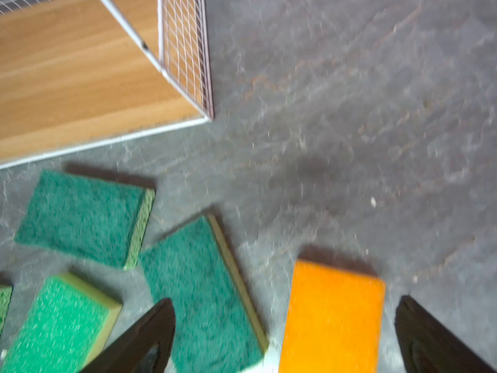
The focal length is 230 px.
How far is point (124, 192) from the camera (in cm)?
21.4
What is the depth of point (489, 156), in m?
0.198
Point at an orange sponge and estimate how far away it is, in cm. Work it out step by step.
Position in the image: (335, 305)
Endpoints: (285, 325), (379, 335)
Size in pixels = √((379 − 285)² + (335 − 325)²) = 95 px
Physical size ≈ 7.0 cm
Depth = focal length × physical size ÷ size in pixels = 230 × 7.0 ÷ 95 = 16.9 cm
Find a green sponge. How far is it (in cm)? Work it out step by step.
Position in the image: (88, 216)
Endpoints: (30, 202), (144, 231)
Size in pixels = √((144 − 30)² + (231 − 202)²) = 118 px
Physical size ≈ 11.8 cm
Depth = focal length × physical size ÷ size in pixels = 230 × 11.8 ÷ 118 = 23.0 cm
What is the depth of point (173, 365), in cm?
18.1
